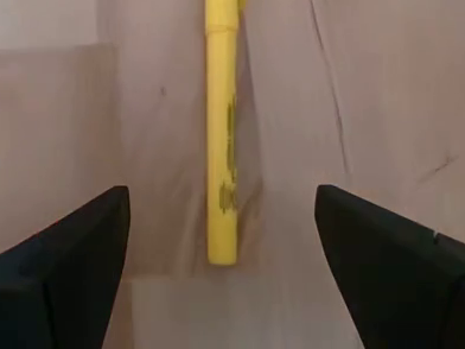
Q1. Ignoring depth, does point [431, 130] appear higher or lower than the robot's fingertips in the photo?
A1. higher

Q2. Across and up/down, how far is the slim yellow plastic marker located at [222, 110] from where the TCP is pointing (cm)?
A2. left by 0.0 cm, then up by 2.1 cm

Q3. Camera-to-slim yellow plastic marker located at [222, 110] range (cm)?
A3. 12.5 cm

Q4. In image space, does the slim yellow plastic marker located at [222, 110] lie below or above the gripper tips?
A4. above

